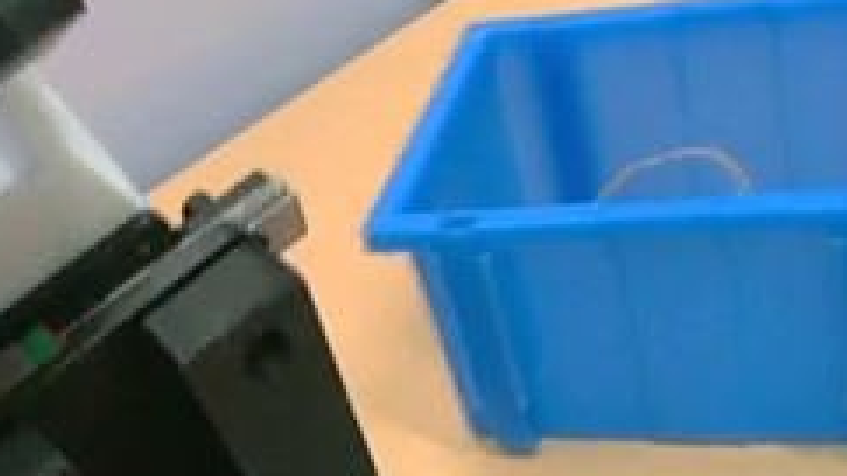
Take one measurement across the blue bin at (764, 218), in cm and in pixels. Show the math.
Actual size ≈ 17.5 cm
Edge pixels: (708, 2), (752, 437)
Apparent size = √((752 − 708)² + (437 − 2)²) = 437 px
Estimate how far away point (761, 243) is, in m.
0.44
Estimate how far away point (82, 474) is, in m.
0.20
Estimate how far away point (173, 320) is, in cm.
19.5
